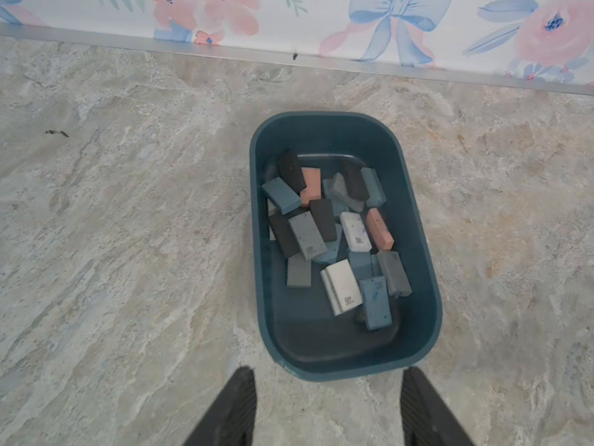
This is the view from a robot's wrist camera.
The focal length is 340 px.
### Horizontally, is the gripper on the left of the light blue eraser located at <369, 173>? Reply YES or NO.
YES.

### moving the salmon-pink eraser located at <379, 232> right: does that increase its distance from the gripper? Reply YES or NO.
YES.

